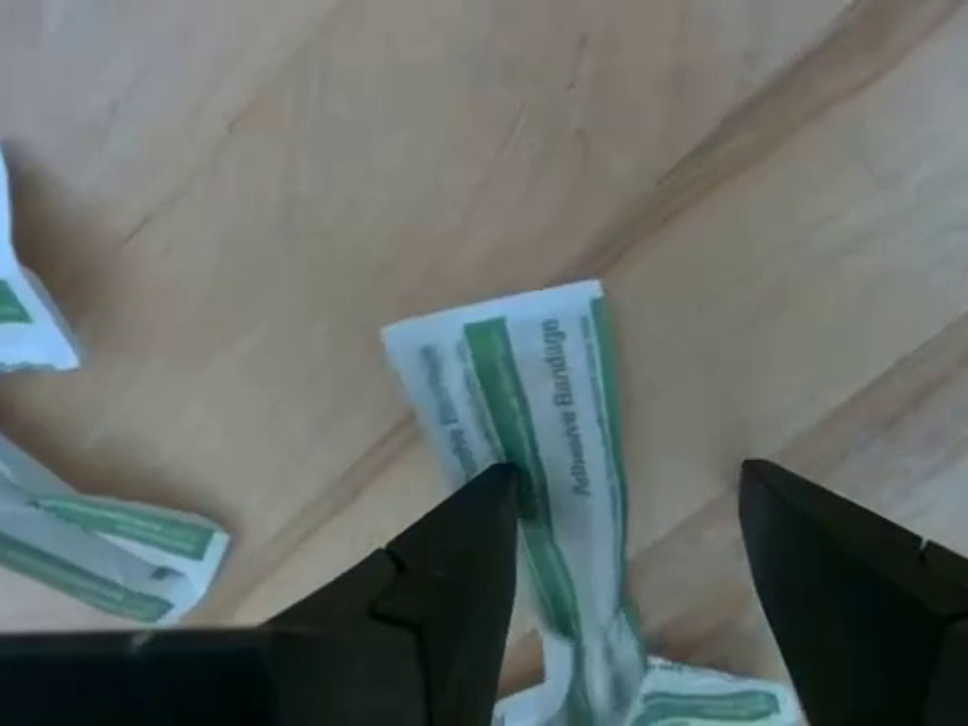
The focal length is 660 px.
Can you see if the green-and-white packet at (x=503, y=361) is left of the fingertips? Yes
